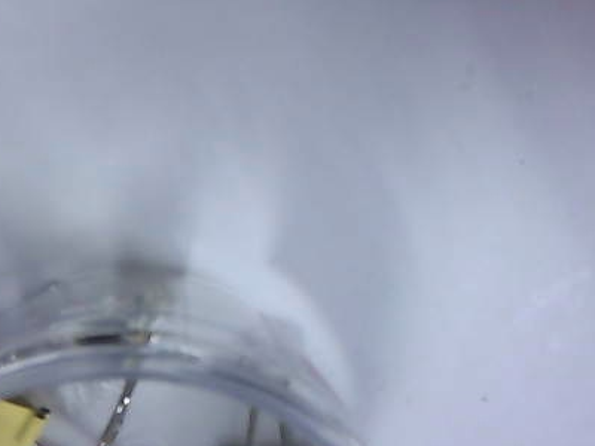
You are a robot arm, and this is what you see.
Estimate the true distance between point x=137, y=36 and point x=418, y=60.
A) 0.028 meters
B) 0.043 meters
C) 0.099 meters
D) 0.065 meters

D)

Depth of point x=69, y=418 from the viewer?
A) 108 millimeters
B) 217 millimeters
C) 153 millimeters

C)

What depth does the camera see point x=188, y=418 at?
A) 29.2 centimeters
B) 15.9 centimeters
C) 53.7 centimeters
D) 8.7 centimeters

B)

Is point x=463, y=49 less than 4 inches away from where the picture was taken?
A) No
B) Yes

A)

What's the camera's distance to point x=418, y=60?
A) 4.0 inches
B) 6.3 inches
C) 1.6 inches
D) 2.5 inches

B)

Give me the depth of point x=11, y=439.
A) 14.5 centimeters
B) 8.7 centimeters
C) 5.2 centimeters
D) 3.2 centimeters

A)

